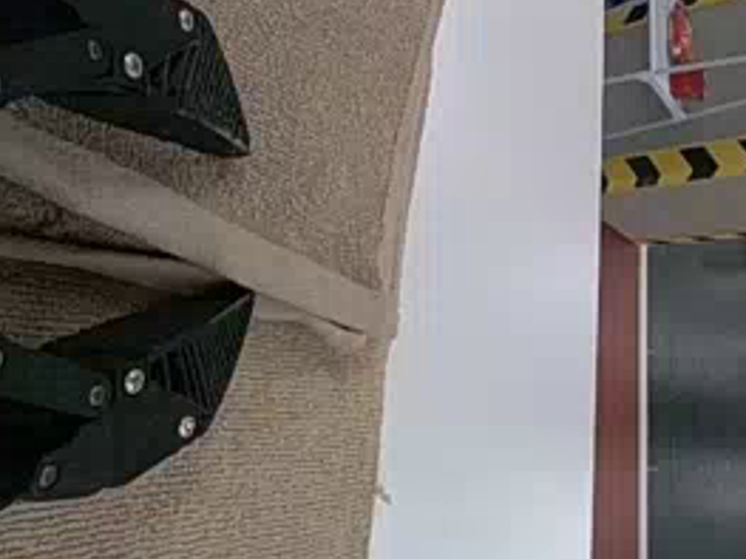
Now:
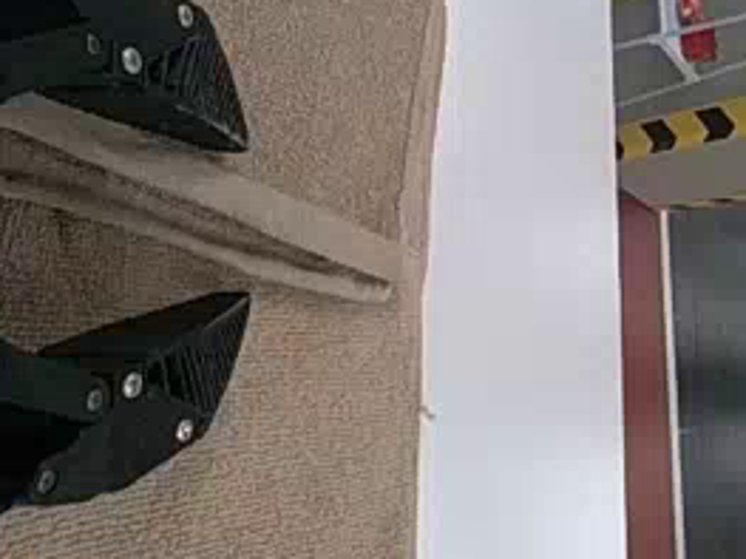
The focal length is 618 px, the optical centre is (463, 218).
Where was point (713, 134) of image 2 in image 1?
[696, 173]
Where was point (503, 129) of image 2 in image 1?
[484, 180]
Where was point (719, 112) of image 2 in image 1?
[703, 151]
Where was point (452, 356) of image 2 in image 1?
[413, 430]
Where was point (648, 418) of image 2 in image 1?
[617, 454]
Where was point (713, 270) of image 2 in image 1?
[689, 306]
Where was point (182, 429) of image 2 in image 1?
on the gripper
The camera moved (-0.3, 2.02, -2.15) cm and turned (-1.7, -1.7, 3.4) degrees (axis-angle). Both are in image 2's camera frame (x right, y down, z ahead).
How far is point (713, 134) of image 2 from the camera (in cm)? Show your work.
In image 1: (696, 173)
Lens distortion: small
With the camera's turn undone = (696, 173) rotated by (1.7, 1.7, -3.4) degrees = (714, 139)
Shift in y = 139 − 134 = 5 px, too small to triangulate
Estimated depth ≈ 203.1 cm
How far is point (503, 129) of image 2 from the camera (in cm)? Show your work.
In image 1: (484, 180)
Lens distortion: small
With the camera's turn undone = (484, 180) rotated by (1.7, 1.7, -3.4) degrees = (500, 160)
Shift in y = 160 − 129 = 31 px
Pixels from centre = 160 − 218 = -58 px
Depth = (focal length × move down − pixels from centre × move ahead) ÷ shift = (618 × 2.02 − (-58) × (-2.15)) ÷ 31 = (1248.36 − 124.7) ÷ 31 = 1123.66 ÷ 31 = 36.2 cm
